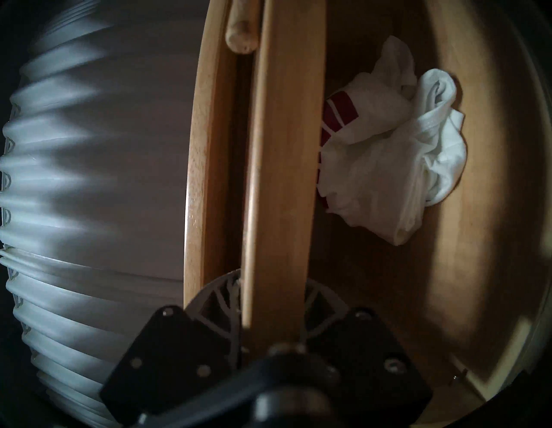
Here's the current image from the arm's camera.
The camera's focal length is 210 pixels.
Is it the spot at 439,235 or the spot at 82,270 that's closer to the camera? the spot at 439,235
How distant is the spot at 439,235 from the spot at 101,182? 49.1 inches
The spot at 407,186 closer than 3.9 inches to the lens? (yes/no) no
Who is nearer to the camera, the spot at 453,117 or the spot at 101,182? the spot at 453,117
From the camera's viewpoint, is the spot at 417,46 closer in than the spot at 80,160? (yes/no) yes
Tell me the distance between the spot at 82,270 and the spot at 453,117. 55.6 inches
